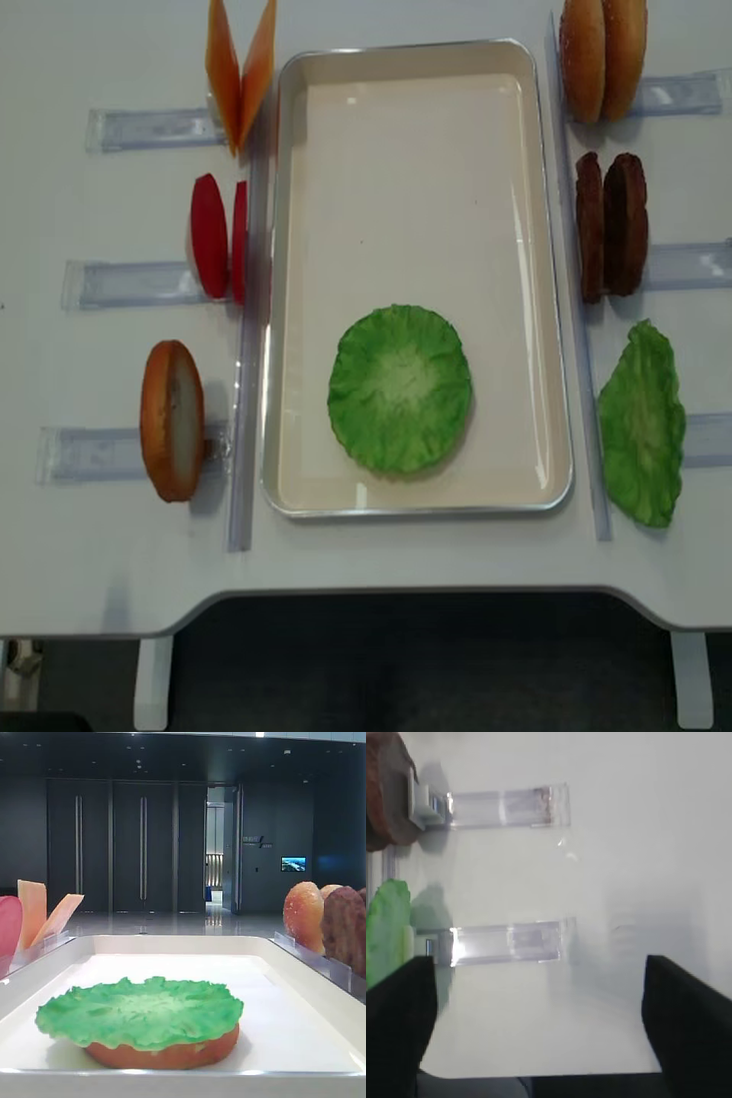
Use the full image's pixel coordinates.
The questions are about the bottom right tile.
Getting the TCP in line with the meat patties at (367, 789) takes 121 mm left and 45 mm up.
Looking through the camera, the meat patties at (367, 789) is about 265 mm away.
